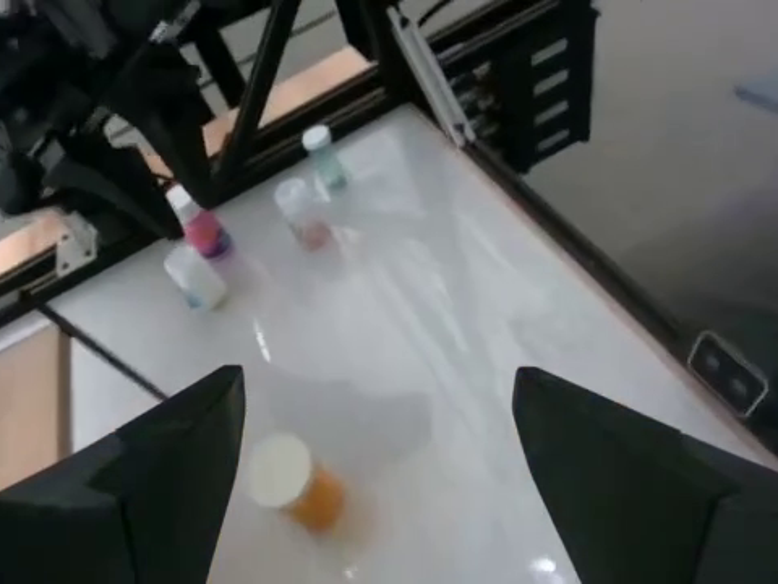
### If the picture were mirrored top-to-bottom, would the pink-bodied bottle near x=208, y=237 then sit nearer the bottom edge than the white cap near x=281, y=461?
Yes.

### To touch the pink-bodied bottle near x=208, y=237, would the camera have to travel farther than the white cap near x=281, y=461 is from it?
Yes.

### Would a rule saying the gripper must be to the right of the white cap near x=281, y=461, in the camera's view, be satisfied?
Yes.

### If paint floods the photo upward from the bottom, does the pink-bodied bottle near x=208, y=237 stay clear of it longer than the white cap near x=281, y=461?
Yes.

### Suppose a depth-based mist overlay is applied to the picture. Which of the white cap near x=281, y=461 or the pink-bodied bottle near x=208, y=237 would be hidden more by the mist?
The pink-bodied bottle.

